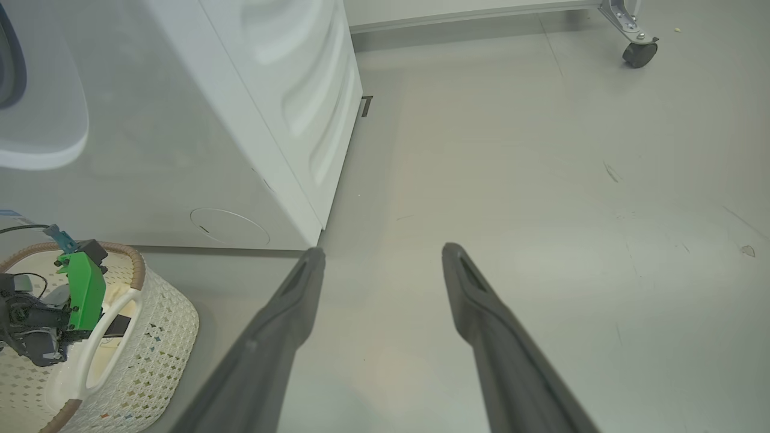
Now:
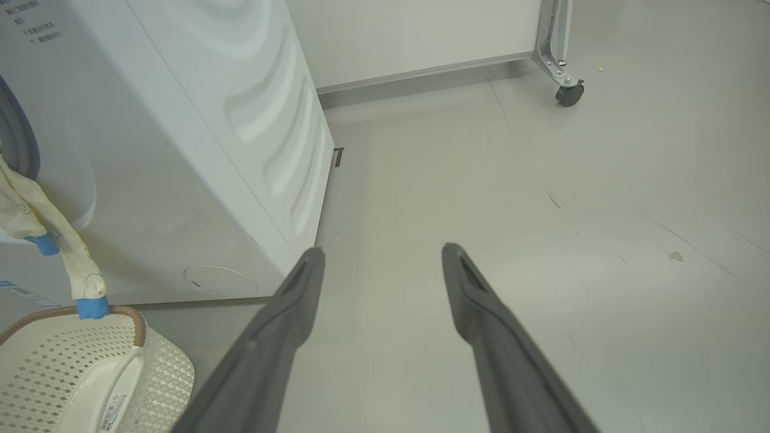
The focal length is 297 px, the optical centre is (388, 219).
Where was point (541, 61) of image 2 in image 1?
[611, 12]
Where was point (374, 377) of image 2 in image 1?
[389, 348]
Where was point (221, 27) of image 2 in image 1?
out of view
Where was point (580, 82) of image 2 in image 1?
[654, 39]
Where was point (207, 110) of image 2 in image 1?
[216, 12]
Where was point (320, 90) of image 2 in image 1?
[352, 28]
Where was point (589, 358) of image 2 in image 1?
[639, 354]
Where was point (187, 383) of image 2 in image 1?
[192, 332]
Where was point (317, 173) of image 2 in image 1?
[342, 120]
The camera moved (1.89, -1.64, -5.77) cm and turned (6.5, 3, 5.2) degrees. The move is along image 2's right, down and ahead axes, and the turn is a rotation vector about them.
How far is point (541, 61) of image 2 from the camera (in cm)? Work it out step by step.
In image 1: (611, 12)
Lens distortion: too large to triangulate
Estimated depth ~ 81.2 cm
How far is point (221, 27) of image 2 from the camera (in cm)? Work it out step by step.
In image 1: out of view, so can't triangulate
Estimated depth ~ 33.3 cm
